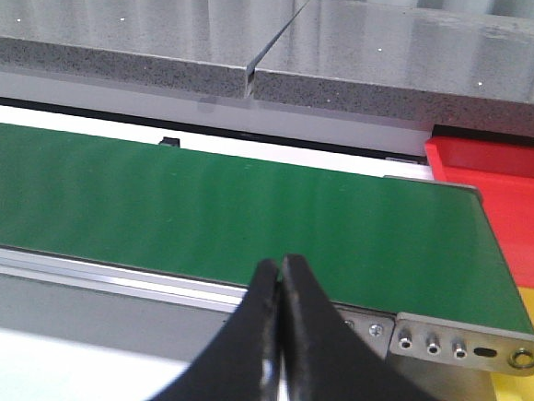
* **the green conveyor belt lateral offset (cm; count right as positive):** +7
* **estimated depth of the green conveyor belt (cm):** 30
